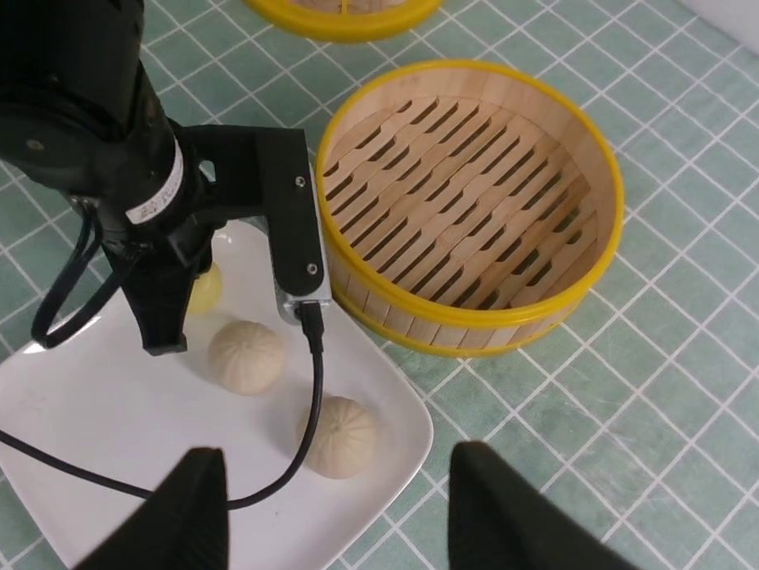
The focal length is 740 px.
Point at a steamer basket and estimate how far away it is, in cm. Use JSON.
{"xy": [471, 181], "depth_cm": 58.1}
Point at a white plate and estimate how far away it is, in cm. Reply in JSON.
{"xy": [114, 406], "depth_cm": 51.3}
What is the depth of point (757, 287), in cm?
58.2
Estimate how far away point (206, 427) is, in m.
0.510
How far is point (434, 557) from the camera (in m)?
0.481
